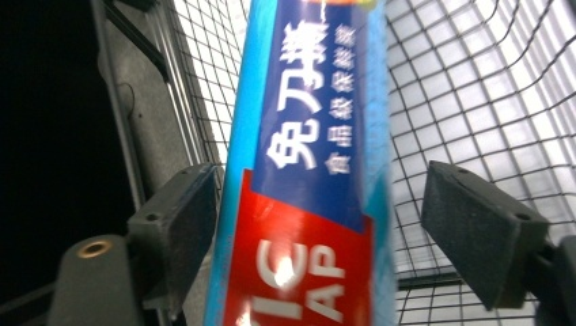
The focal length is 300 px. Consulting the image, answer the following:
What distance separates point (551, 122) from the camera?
141 millimetres

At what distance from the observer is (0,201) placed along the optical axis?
0.718 meters

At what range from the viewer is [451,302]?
0.535 feet

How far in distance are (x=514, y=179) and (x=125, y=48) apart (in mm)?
1444

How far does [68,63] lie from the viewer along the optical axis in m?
1.000

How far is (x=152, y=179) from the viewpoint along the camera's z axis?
3.863 ft

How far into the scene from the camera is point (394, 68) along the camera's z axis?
174 millimetres

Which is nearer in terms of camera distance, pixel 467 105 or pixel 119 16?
pixel 467 105

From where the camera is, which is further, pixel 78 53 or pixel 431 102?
pixel 78 53

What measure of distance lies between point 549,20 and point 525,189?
0.081 meters

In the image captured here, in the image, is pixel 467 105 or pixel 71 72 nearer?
pixel 467 105

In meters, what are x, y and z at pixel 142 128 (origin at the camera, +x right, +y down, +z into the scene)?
(-0.600, -0.143, 1.205)

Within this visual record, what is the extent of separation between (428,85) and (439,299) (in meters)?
0.121

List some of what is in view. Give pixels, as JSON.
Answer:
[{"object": "blue cling-wrap box", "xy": [308, 163]}]

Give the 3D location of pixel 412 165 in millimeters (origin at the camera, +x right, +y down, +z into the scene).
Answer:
(72, 1, 172)

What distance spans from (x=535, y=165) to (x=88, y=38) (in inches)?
54.27

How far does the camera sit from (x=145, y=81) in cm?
118.2

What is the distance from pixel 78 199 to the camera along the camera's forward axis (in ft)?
2.873
